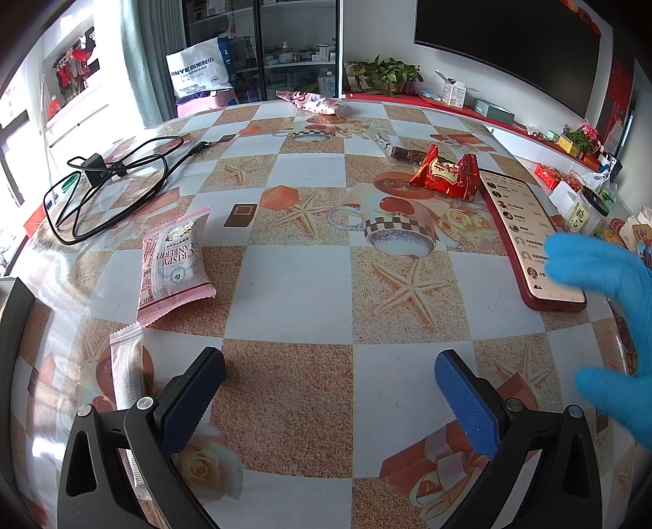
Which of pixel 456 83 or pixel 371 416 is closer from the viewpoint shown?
pixel 371 416

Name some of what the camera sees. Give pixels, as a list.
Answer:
- white stick (128, 374)
- red pack (446, 178)
- pink pack (172, 262)
- table (293, 285)
- phone (526, 235)

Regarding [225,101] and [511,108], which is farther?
[511,108]

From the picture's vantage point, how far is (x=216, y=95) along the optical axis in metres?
0.89

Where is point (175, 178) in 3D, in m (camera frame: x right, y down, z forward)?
(-0.190, -0.122, 0.252)

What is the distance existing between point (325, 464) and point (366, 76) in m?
1.93

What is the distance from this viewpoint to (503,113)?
4.600ft

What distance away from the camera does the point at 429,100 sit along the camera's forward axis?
1428 mm

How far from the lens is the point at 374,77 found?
1.30 m

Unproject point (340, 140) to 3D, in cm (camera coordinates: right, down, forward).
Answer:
(1.7, -17.9, 29.4)

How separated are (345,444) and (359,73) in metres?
1.91

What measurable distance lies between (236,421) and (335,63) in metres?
1.71

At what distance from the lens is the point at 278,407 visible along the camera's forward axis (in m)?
0.12

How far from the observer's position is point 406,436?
0.11m

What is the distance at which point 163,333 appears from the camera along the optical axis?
5.32 inches

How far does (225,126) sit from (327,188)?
26.5 cm

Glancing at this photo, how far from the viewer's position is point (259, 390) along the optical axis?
12.3 cm

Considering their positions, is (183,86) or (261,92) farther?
(261,92)
